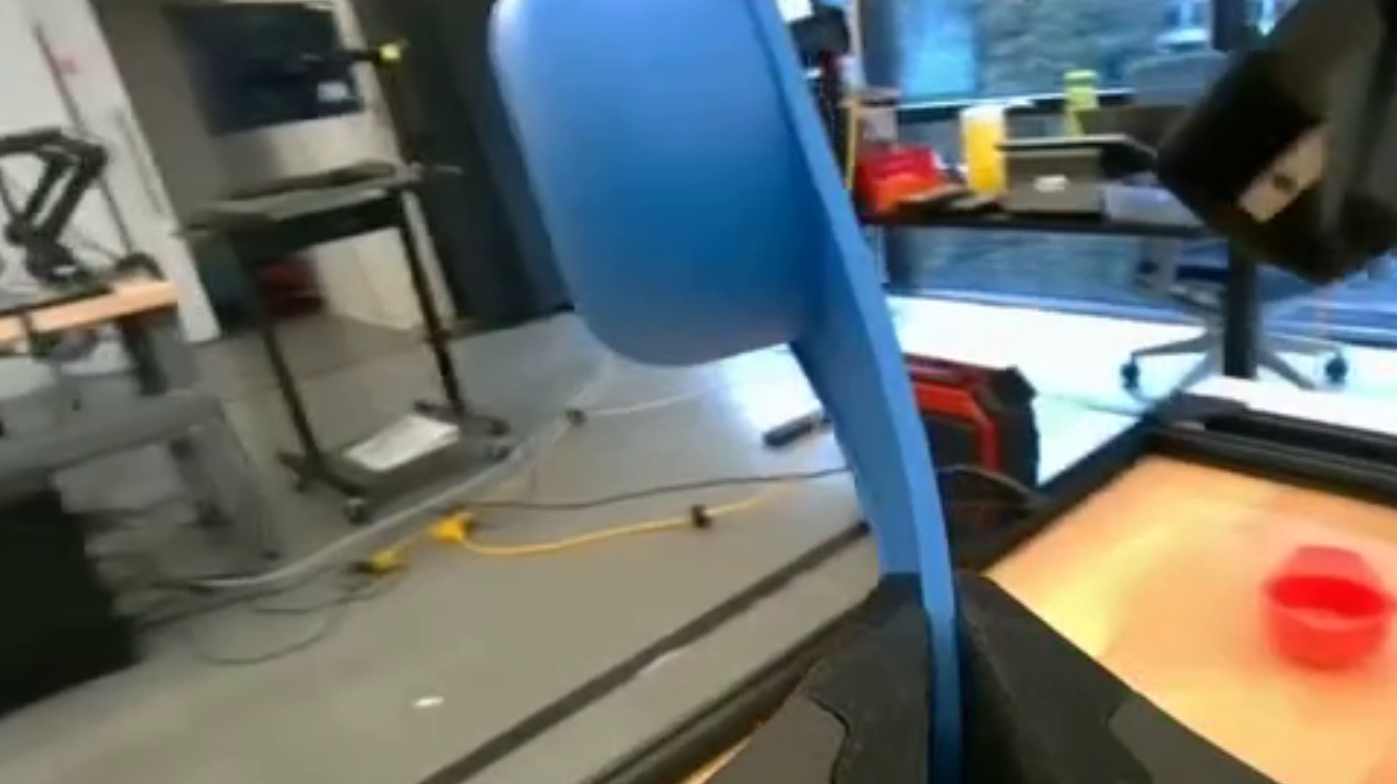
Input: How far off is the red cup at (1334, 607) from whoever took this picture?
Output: Estimated at 488 mm.
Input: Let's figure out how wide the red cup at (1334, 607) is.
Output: Close to 61 mm.
